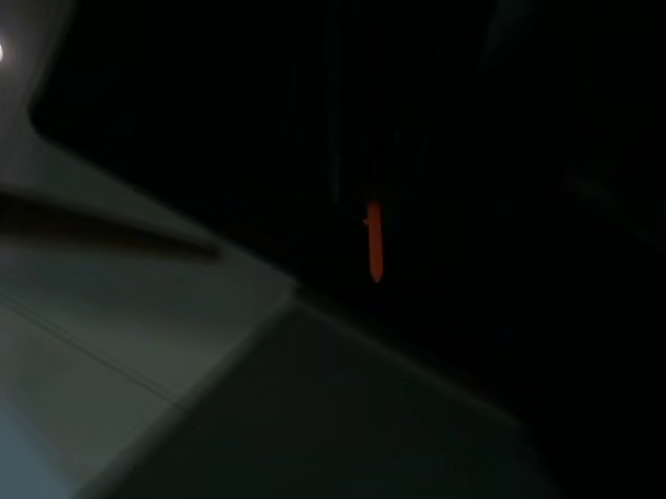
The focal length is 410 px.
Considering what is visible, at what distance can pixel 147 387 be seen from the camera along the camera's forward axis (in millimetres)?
747

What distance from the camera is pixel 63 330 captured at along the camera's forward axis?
75.9 cm

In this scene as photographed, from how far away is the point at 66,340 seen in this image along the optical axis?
0.761m

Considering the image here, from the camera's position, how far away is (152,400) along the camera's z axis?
29.42 inches

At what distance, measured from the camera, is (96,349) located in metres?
0.754

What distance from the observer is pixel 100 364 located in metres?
0.756

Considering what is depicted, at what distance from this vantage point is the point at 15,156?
2.307ft

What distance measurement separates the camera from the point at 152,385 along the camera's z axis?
29.35 inches
